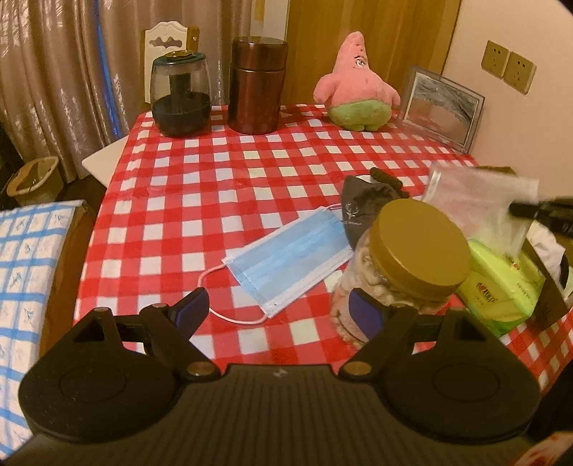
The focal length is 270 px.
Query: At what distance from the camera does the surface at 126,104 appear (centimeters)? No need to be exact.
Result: 123
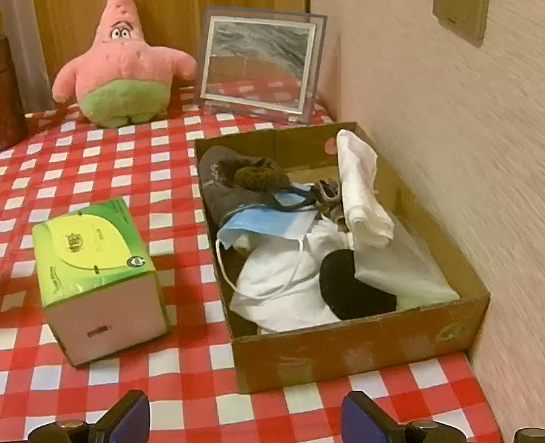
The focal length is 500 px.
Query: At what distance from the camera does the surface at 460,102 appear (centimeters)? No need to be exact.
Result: 40
